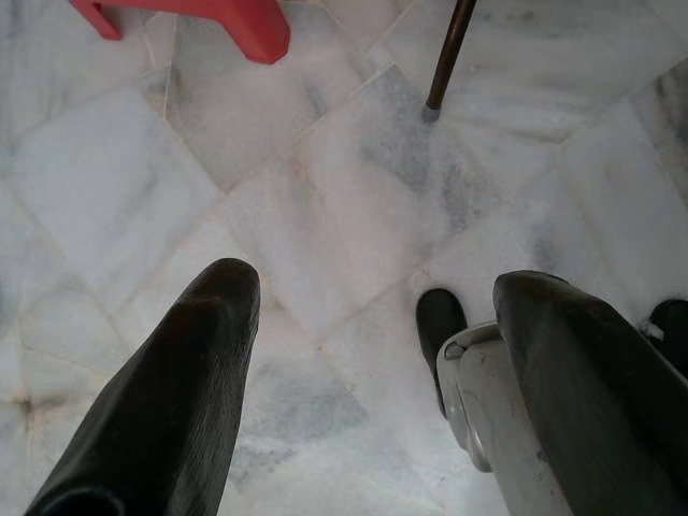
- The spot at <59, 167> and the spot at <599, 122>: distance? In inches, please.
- about 33.3 inches
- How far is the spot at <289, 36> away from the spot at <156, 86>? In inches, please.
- about 9.1 inches
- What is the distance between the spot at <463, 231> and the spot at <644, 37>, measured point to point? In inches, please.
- about 14.4 inches
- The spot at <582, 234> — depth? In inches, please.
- about 24.0 inches
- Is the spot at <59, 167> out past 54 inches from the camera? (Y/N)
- N
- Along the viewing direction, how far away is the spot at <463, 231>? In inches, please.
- about 24.8 inches
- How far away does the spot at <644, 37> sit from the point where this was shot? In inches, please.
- about 23.8 inches
